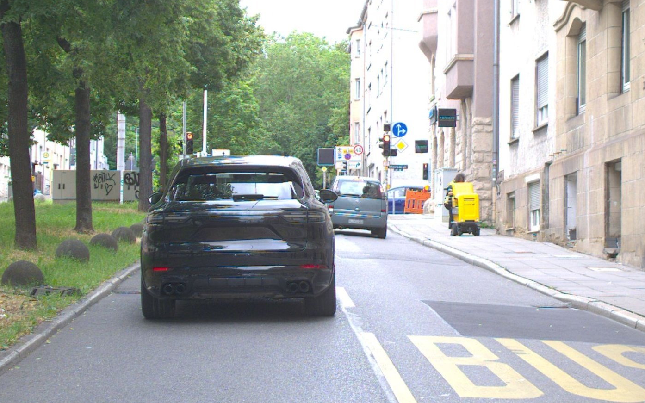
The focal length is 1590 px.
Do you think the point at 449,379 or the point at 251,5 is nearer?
the point at 449,379

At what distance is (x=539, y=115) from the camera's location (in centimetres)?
3959

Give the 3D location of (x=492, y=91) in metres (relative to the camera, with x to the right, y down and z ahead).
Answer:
(5.24, -3.36, 48.97)

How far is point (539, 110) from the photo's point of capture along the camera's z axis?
3963cm

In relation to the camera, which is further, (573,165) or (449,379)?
(573,165)

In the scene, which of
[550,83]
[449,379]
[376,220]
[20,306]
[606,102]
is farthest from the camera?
[376,220]

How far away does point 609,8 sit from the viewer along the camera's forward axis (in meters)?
30.7

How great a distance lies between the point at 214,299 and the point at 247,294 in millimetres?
331

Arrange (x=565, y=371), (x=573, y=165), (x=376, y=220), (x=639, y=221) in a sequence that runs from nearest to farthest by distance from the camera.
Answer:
1. (x=565, y=371)
2. (x=639, y=221)
3. (x=573, y=165)
4. (x=376, y=220)

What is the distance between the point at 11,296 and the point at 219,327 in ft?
9.80

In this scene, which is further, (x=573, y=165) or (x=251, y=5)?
(x=251, y=5)

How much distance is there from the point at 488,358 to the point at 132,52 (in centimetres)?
1520

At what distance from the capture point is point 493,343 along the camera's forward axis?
14.6 metres

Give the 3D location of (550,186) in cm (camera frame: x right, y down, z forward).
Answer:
(540, -35, 3772)

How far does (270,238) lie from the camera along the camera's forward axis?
49.7 feet

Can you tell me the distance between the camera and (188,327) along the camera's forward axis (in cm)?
1560

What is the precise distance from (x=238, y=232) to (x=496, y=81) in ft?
114

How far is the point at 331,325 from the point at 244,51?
31713 millimetres

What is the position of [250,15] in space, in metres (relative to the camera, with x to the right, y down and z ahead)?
(-2.29, -5.84, 50.00)

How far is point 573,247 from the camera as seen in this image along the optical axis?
1319 inches

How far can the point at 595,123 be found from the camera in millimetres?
32443

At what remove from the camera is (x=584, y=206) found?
111 feet

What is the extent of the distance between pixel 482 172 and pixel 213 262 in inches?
1432
